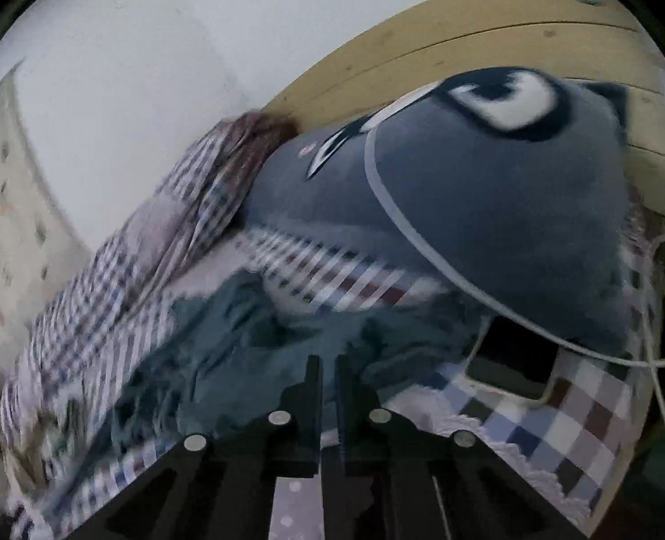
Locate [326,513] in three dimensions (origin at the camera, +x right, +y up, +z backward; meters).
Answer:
(-0.003, -0.172, -0.139)

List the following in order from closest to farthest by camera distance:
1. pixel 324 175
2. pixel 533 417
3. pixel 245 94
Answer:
pixel 533 417
pixel 324 175
pixel 245 94

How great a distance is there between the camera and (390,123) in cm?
27.1

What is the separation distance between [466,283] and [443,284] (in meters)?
0.066

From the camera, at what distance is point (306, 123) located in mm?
850

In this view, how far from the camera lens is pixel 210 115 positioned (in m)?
1.077

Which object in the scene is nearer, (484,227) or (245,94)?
(484,227)

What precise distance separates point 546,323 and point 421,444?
179 millimetres

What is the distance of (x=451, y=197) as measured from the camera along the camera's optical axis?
202mm

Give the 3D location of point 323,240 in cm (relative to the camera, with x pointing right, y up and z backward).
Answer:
(-1.5, 5.1, -46.6)

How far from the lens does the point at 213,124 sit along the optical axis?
1.099 m

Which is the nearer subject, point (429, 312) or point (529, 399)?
point (529, 399)

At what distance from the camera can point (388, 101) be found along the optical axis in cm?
55.2

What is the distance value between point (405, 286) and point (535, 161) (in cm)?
20.0

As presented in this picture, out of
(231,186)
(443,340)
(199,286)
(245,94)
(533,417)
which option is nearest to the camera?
(533,417)

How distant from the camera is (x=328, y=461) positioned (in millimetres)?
177

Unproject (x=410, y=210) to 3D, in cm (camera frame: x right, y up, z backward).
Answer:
(7.2, 5.6, -24.3)

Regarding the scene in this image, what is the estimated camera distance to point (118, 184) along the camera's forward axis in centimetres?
92.0

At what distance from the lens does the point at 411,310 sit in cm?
26.8

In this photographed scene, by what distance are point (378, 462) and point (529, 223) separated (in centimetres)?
18.3

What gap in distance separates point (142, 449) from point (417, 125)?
1.691ft

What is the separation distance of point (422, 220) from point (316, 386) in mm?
184
